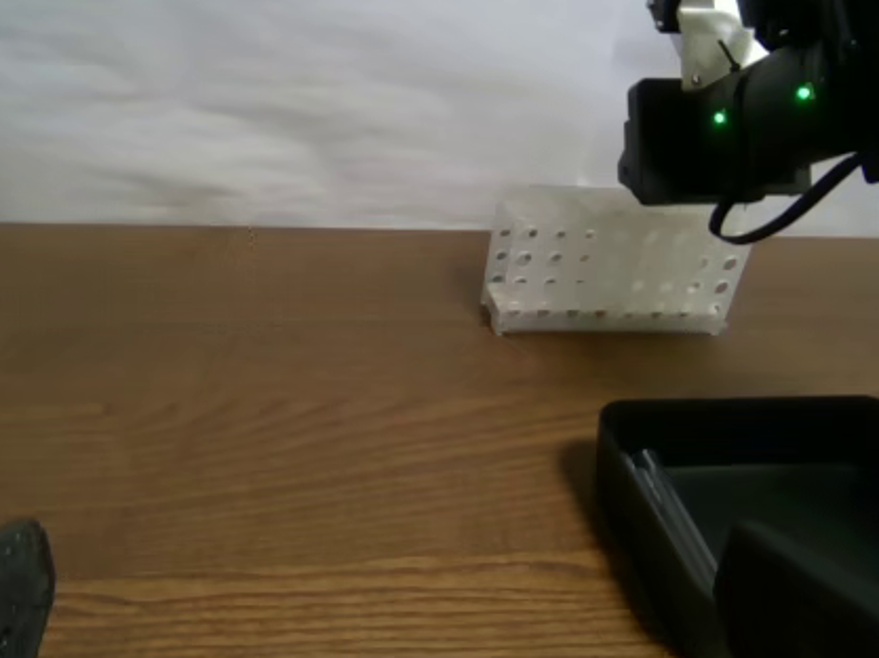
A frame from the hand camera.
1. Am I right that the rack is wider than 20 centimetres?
No.
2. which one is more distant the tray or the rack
The rack.
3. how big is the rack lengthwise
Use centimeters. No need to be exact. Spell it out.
Nineteen centimetres.
